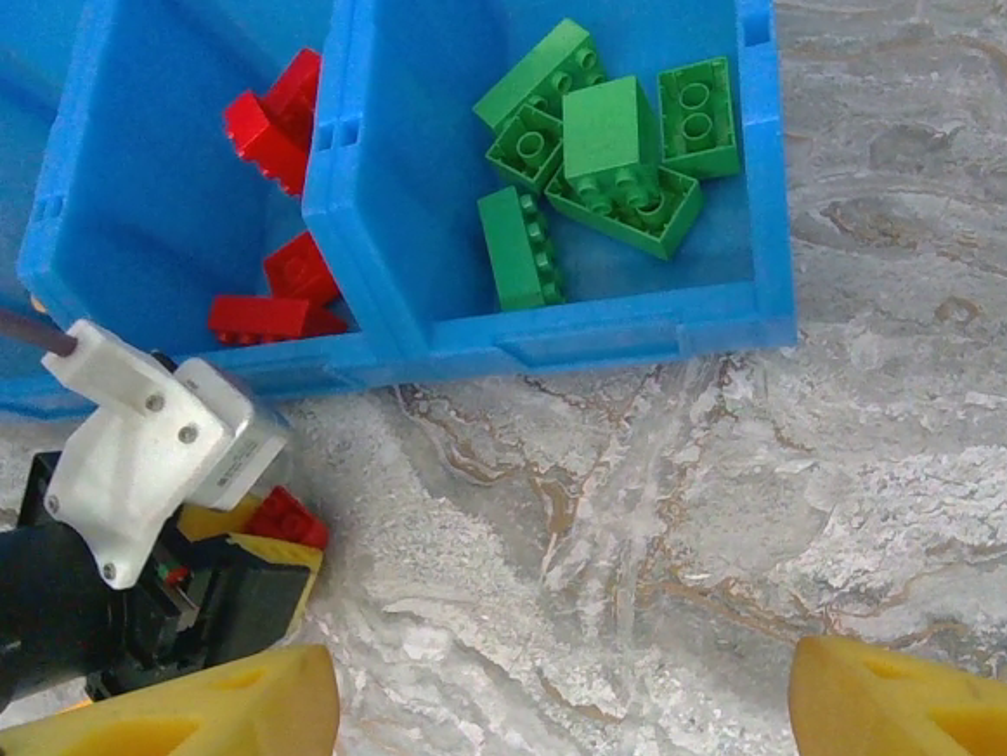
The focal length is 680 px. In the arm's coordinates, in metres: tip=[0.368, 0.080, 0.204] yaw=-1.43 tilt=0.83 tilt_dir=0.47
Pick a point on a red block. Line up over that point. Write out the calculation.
Red block: pixel (279, 519)
Spot straight below the gripper: (726, 655)
Error right in the image ~ -0.198 m
Error up in the image ~ 0.062 m
Image right, in the arm's axes = (cos(yaw), sin(yaw)) = (cos(-1.43), sin(-1.43)) = (0.140, -0.990)
Image up, in the arm's axes = (-sin(yaw), cos(yaw)) = (0.990, 0.140)
Move = error right * image right + error up * image up = -0.198 * (0.140, -0.990) + 0.062 * (0.990, 0.140) = (0.034, 0.205) m
Goal = tip + move = (0.368, 0.080) + (0.034, 0.205) = (0.402, 0.285) m
Distance to move = sqrt(0.034**2 + 0.205**2) = 0.208 m
Lined up before moving (within 0.02 m)? 0.208 >= 0.02, so no
